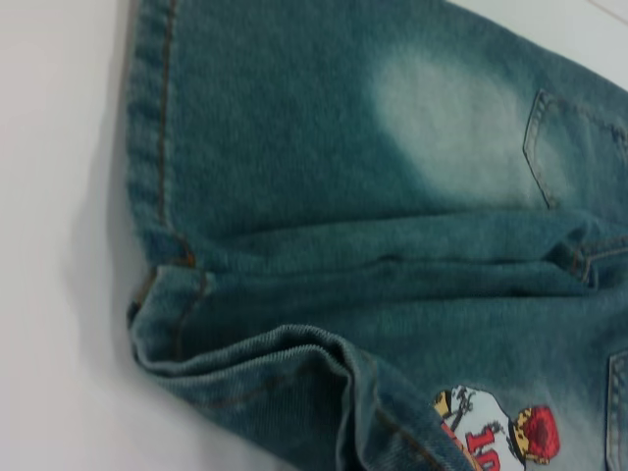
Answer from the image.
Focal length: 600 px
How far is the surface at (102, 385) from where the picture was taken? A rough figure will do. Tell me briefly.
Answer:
Somewhere near 0.18 metres.
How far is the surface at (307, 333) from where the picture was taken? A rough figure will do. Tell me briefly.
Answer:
Somewhere near 0.19 metres.
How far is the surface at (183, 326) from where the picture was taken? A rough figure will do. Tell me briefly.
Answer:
Somewhere near 0.19 metres.
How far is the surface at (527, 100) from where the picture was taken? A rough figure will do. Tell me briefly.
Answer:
Somewhere near 0.39 metres.
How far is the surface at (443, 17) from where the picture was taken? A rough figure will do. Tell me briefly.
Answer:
Somewhere near 0.36 metres.
